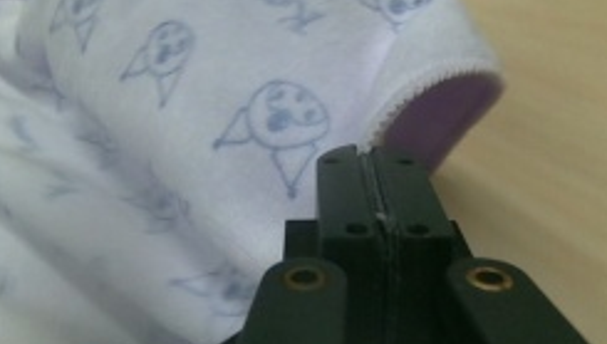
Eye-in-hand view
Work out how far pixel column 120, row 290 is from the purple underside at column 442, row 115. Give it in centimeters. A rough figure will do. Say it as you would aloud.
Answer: Eleven centimetres.
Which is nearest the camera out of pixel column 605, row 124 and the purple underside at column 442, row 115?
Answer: The purple underside at column 442, row 115.
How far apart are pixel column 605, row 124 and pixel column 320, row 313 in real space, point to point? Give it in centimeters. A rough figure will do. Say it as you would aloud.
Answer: Twenty centimetres.
